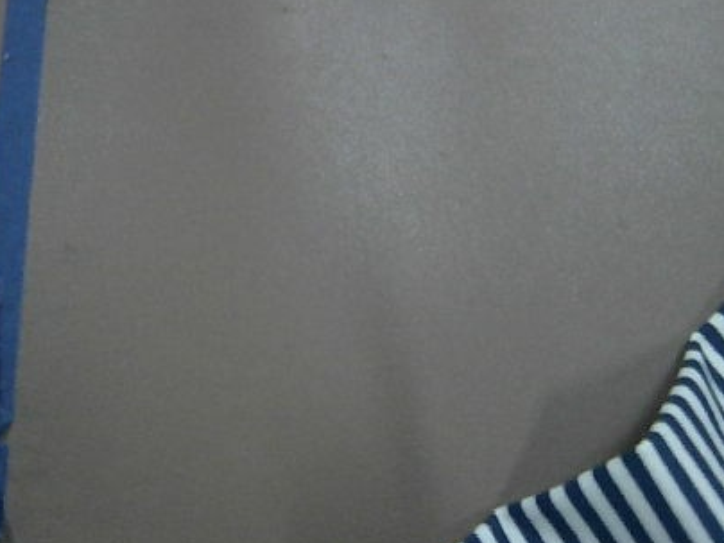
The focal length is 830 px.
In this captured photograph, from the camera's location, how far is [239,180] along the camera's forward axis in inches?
7.35

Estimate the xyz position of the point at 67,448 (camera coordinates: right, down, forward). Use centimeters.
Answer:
(-6.0, 3.6, 16.6)

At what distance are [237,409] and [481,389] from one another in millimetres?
51

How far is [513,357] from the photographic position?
181mm

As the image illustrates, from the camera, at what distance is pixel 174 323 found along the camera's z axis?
6.92 inches

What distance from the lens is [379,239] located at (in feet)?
0.61

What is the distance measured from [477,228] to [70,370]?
94mm

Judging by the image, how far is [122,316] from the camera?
0.575 feet

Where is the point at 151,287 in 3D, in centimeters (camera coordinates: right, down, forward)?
(-4.6, 0.3, 17.8)

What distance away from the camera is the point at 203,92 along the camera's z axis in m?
0.19

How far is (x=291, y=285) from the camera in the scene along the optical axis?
0.593ft

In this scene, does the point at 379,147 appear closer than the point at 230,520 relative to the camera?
No

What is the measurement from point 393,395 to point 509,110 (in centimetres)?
7.3

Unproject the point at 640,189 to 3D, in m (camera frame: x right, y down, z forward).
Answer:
(0.063, -0.019, 0.196)

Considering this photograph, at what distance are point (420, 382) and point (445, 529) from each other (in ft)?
0.10

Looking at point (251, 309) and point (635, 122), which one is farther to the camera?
point (635, 122)

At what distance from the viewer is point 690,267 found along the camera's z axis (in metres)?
0.19

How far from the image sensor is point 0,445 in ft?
0.54

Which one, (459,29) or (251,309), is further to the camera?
(459,29)

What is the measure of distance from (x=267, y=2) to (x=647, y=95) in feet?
0.30

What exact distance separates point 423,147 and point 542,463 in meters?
0.07
